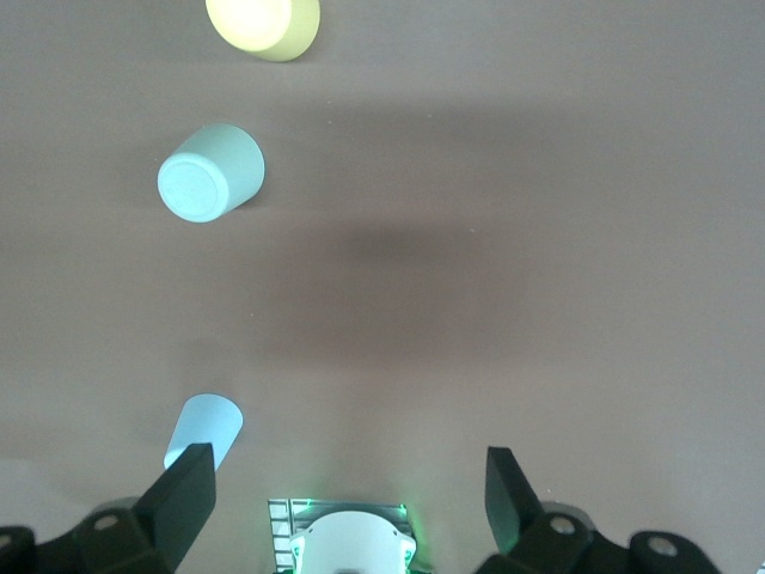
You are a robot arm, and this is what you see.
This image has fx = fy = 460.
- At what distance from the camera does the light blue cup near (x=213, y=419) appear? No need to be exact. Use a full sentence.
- The photo places the light blue cup near (x=213, y=419) at a depth of 540 mm.
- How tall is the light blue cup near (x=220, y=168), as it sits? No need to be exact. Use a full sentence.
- The light blue cup near (x=220, y=168) rises 83 mm from the table.
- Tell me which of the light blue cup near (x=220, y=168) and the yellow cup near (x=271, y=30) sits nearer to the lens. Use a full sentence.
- When the light blue cup near (x=220, y=168) and the yellow cup near (x=271, y=30) are compared by distance to the camera, the closer is the yellow cup.
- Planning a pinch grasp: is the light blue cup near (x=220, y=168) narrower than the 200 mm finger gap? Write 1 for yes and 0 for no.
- 1
